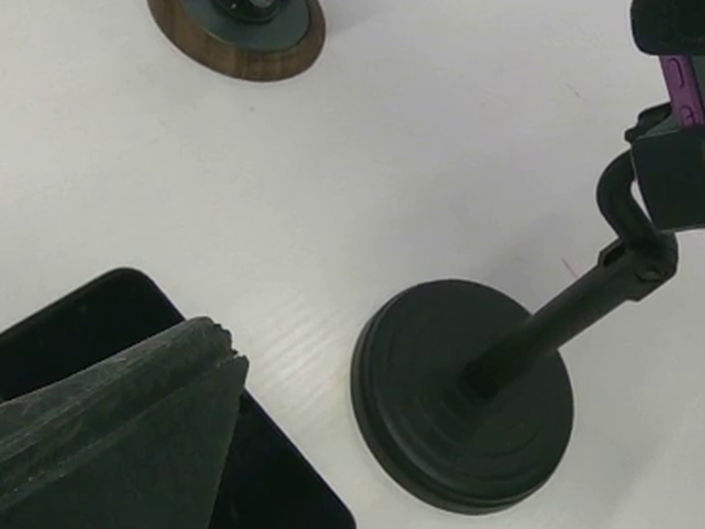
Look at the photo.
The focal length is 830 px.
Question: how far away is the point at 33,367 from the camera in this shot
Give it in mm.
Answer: 328

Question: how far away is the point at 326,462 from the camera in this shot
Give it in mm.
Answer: 357

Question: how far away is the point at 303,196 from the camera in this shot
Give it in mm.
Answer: 417

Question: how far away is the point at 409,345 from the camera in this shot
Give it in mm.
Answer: 383

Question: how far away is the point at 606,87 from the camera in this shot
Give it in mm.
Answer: 556

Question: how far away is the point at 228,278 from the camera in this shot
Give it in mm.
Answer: 382

